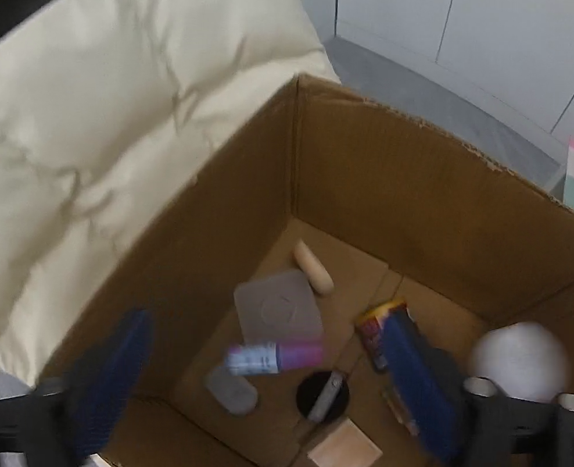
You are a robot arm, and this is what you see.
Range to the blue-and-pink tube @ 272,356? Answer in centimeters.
About 33.0cm.
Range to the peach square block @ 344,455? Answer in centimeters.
About 26.9cm.
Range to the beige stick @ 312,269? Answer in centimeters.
About 33.9cm.
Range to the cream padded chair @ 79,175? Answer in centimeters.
About 28.8cm.
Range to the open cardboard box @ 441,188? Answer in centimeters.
About 25.6cm.
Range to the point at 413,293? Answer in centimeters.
About 38.2cm.
